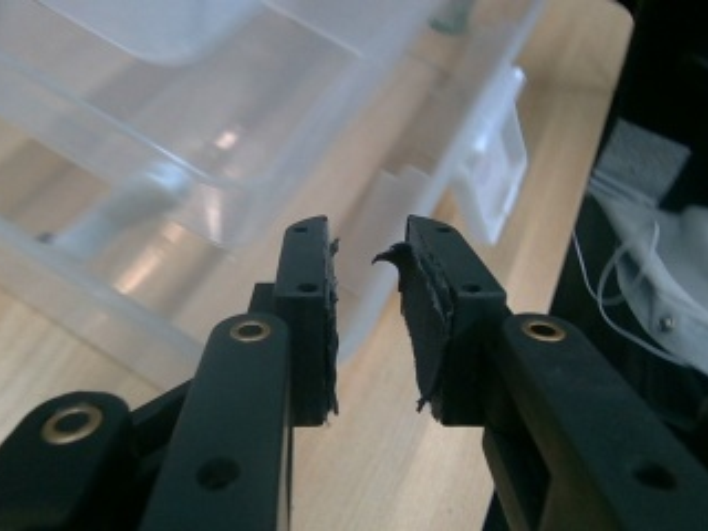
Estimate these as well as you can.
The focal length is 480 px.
Operator: camera to the spot at pixel 49,182 distance pls
Report lengths in cm. No need to be exact.
Robot: Maybe 25 cm.
Operator: Which is further into the scene, the spot at pixel 193,233 or the spot at pixel 698,149?
Robot: It would be the spot at pixel 698,149.
Operator: Which is nearer to us in this shot, the spot at pixel 669,372 or the spot at pixel 569,136?
Robot: That's the spot at pixel 669,372.
Operator: Depth estimate for the spot at pixel 102,111, please. Report lengths in cm. No need to be exact.
Robot: The depth is 28 cm.
Operator: Give the depth of the spot at pixel 425,38 relative to the camera. Report lengths in cm. No need to be exact.
Robot: It's roughly 39 cm from the lens.
